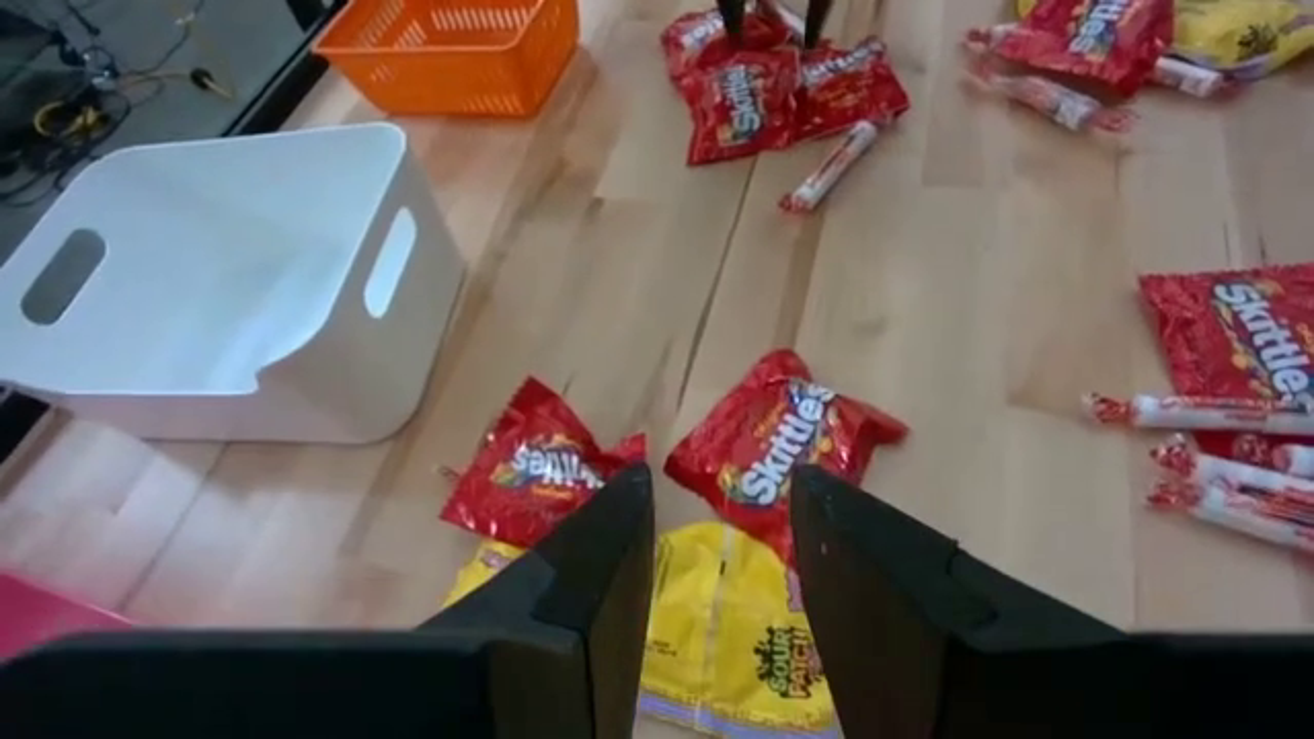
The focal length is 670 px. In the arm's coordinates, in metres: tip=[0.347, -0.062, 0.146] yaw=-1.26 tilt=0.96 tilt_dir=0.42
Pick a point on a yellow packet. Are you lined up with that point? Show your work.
Yellow packet: at (721, 637)
Going straight down, the gripper lands at: (758, 669)
Error right in the picture ~ -0.011 m
Error up in the picture ~ 0.010 m
Picture right, in the arm's axes = (cos(yaw), sin(yaw)) = (cos(-1.26), sin(-1.26)) = (0.306, -0.952)
Picture up, in the arm's axes = (-sin(yaw), cos(yaw)) = (0.952, 0.306)
Move = error right * picture right + error up * picture up = -0.011 * (0.306, -0.952) + 0.010 * (0.952, 0.306) = (0.006, 0.014) m
New position = tip + move = (0.347, -0.062) + (0.006, 0.014) = (0.353, -0.048) m
Distance to move = sqrt(0.006**2 + 0.014**2) = 0.015 m
Lined up (within 0.02 m)? 0.015 < 0.02, so yes
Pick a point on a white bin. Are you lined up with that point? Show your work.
White bin: at (206, 288)
Going straight down, the gripper lands at: (758, 669)
Error right in the picture ~ -0.304 m
Error up in the picture ~ 0.215 m
Picture right, in the arm's axes = (cos(yaw), sin(yaw)) = (cos(-1.26), sin(-1.26)) = (0.306, -0.952)
Picture up, in the arm's axes = (-sin(yaw), cos(yaw)) = (0.952, 0.306)
Move = error right * picture right + error up * picture up = -0.304 * (0.306, -0.952) + 0.215 * (0.952, 0.306) = (0.112, 0.355) m
New position = tip + move = (0.347, -0.062) + (0.112, 0.355) = (0.459, 0.293) m
Distance to move = sqrt(0.112**2 + 0.355**2) = 0.372 m
Lined up (within 0.02 m)? 0.372 >= 0.02, so no
